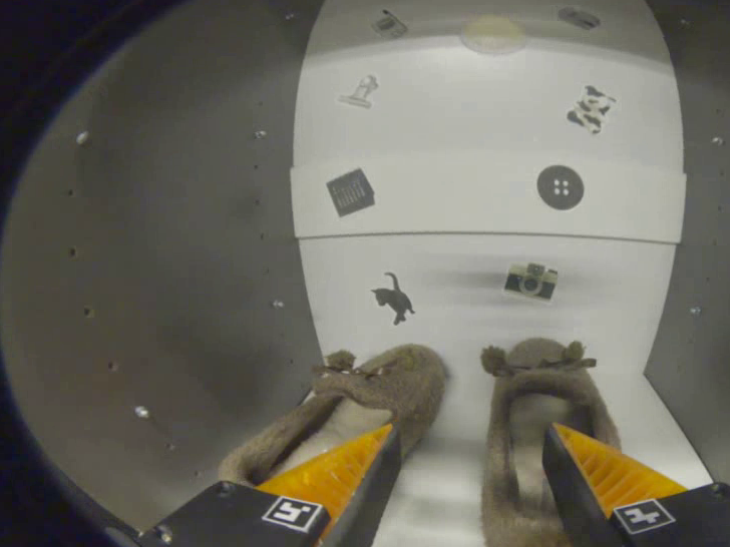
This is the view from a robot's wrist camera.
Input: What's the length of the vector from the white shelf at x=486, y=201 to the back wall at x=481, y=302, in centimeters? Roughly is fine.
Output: That's roughly 10 centimeters.
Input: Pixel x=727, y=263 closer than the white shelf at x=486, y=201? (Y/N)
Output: Y.
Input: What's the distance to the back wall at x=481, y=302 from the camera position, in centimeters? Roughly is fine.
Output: Depth: 27 centimeters.
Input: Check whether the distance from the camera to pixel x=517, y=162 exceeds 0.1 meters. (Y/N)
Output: Y.
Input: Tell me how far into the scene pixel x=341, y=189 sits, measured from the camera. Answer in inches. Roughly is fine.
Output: 11 inches.
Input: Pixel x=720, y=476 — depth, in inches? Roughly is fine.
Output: Looks like 3 inches.
